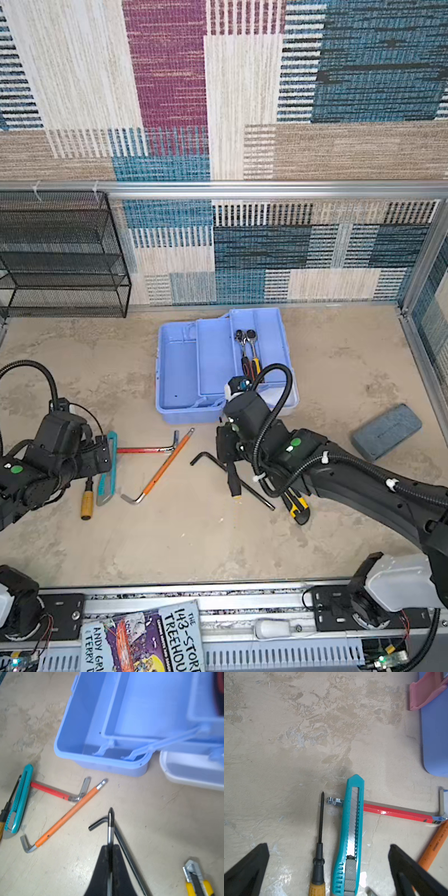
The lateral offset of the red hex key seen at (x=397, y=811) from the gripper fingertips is 10.3 cm to the right.
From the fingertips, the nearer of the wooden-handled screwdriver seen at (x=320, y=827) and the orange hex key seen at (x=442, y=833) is the wooden-handled screwdriver.
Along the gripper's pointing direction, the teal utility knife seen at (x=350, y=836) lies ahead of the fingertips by 5.2 cm.
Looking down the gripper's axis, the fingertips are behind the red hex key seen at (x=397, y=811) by 7.9 cm.
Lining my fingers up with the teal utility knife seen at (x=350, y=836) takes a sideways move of 3.2 cm to the right.
